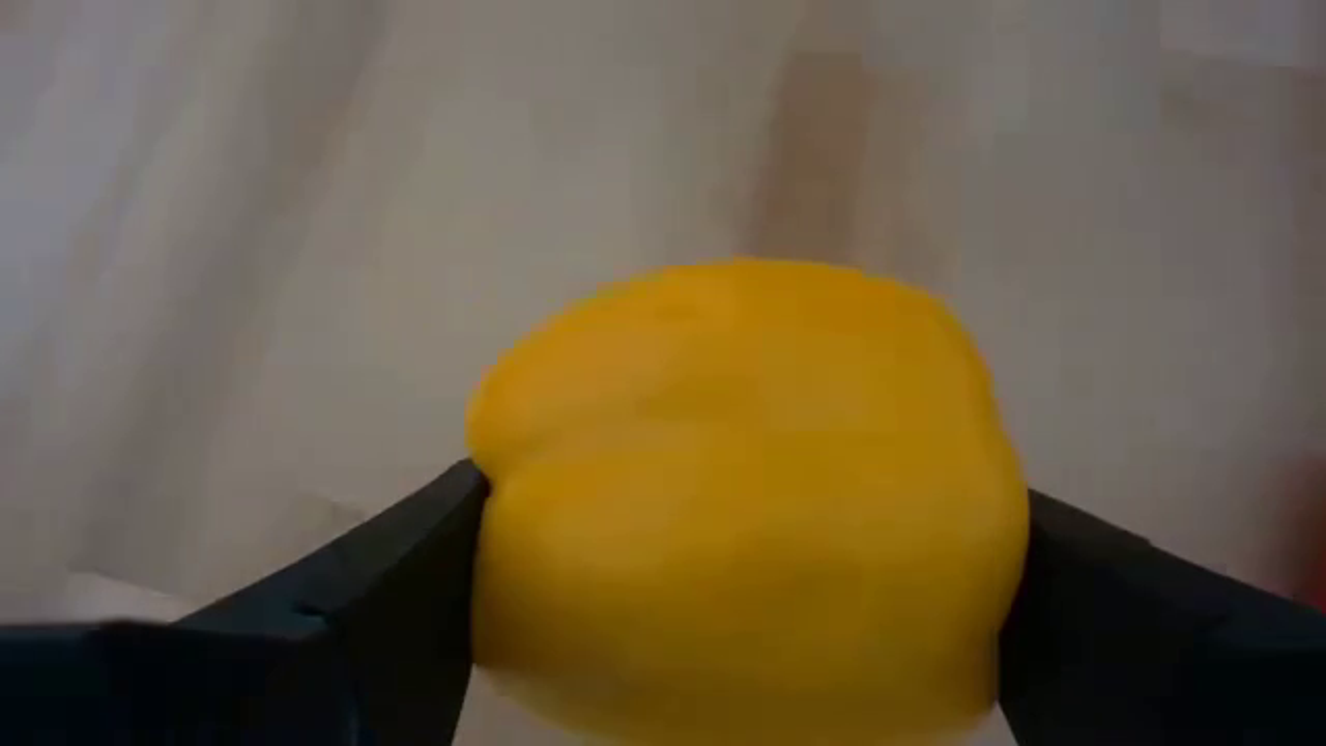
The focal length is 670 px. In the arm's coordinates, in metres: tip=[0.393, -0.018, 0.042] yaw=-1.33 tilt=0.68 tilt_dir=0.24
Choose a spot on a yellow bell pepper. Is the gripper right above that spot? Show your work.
Yellow bell pepper: at (748, 498)
Spot straight below the gripper: (729, 497)
Offset right in the picture ≈ 0.000 m
Offset up in the picture ≈ -0.005 m
Picture right, in the arm's axes = (cos(yaw), sin(yaw)) = (cos(-1.33), sin(-1.33)) = (0.238, -0.971)
Picture up, in the arm's axes = (-sin(yaw), cos(yaw)) = (0.971, 0.238)
Move = offset right × picture right + offset up × picture up = 0.000 × (0.238, -0.971) + (-0.005) × (0.971, 0.238) = (-0.005, -0.001) m
Goal = tip + move = (0.393, -0.018) + (-0.005, -0.001) = (0.388, -0.019) m
Distance to move = √((-0.005)² + (-0.001)²) = 0.005 m
Lined up (within 0.02 m)? 0.005 < 0.02, so yes
